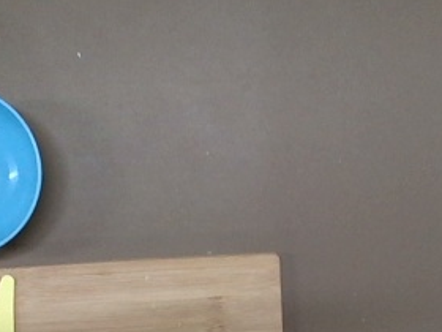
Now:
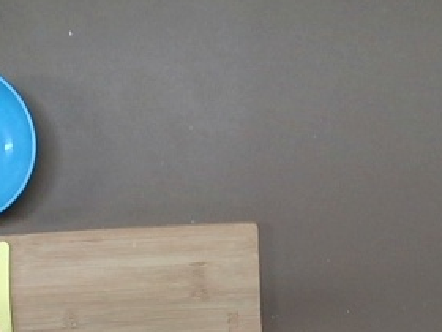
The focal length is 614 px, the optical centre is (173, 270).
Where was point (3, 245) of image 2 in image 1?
[8, 279]
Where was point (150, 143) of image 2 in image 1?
[164, 169]
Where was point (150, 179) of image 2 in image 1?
[164, 207]
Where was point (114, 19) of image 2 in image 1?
[125, 40]
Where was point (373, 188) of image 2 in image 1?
[403, 216]
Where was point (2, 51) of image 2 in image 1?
[7, 74]
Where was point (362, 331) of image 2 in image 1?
out of view
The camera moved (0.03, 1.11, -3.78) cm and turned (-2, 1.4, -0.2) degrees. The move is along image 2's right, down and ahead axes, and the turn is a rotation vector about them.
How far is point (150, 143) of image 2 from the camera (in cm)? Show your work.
Match in image 1: (164, 169)
Lens distortion: small
Without the rotation = (164, 169) rotated by (2, -1.4, 0.2) degrees = (149, 147)
Parallax in y = 147 - 143 = 4 px, too small to triangulate
Estimated depth: about 56.8 cm
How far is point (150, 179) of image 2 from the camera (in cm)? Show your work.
Match in image 1: (164, 207)
Lens distortion: small
Without the rotation = (164, 207) rotated by (2, -1.4, 0.2) degrees = (149, 185)
Parallax in y = 185 - 179 = 6 px, too small to triangulate
Estimated depth: about 57.2 cm
